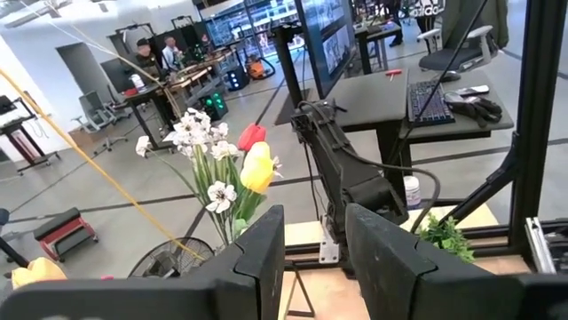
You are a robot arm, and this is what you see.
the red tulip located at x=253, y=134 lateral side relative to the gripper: left
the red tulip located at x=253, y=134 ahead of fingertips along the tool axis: 31 cm
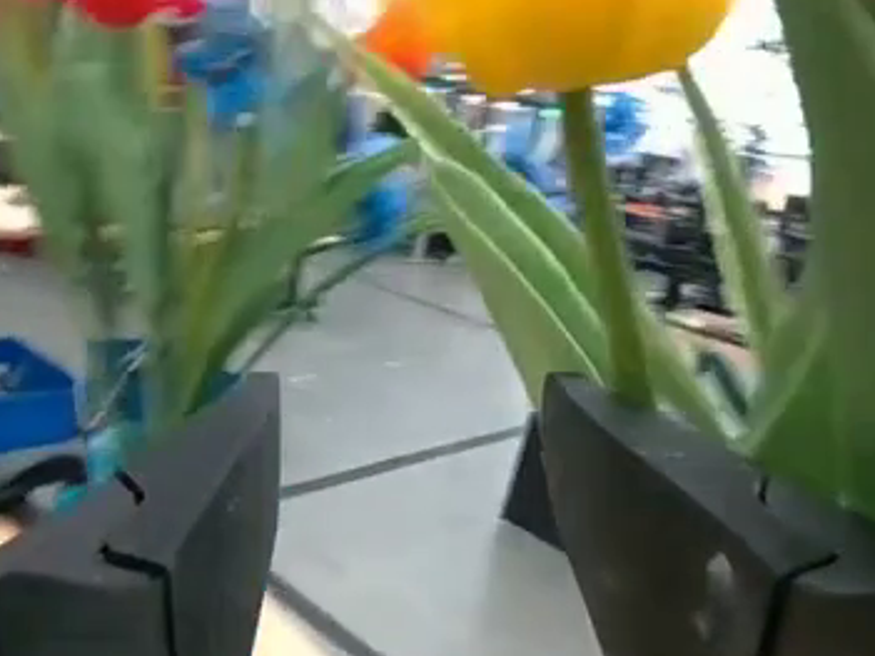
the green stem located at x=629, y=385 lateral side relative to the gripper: right
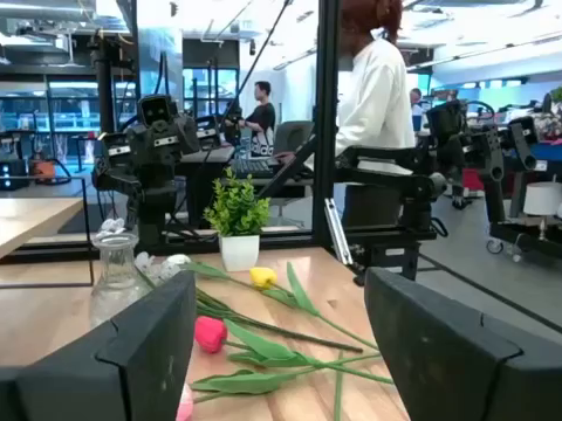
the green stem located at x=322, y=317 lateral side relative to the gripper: right
